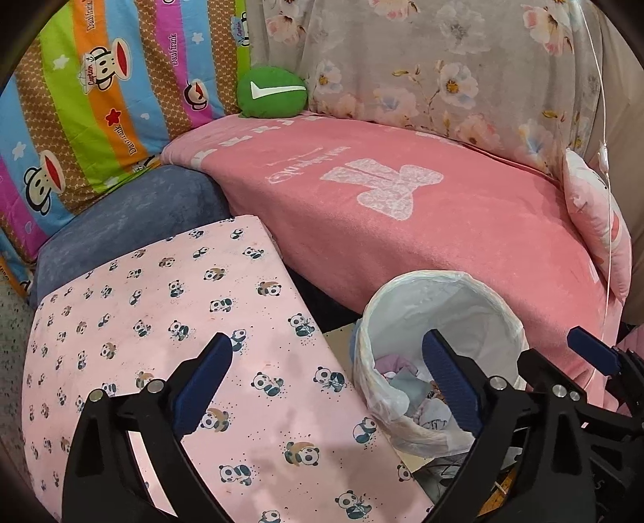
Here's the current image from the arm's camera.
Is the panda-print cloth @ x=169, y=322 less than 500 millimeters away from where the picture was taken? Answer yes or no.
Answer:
Yes
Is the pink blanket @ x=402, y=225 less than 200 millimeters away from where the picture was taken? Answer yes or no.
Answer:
No
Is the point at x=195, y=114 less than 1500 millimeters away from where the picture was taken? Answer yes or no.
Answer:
Yes
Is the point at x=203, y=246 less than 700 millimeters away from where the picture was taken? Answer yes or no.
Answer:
Yes
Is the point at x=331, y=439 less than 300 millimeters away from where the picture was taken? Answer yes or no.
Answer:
Yes
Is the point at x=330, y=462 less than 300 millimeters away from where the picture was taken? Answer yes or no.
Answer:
Yes
